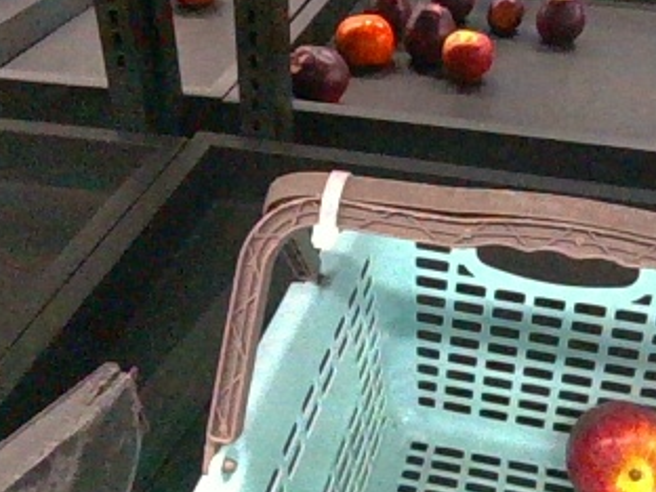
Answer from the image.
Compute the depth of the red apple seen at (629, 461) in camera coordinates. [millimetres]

525 millimetres

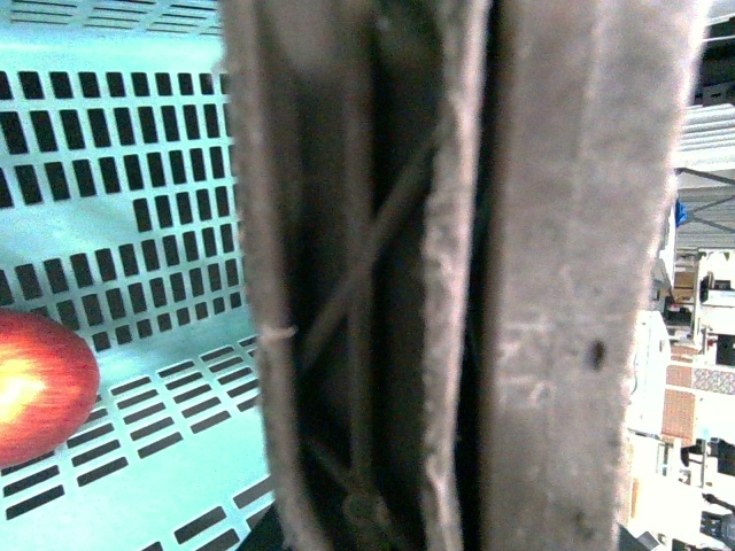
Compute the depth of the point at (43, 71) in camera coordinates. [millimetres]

215 millimetres

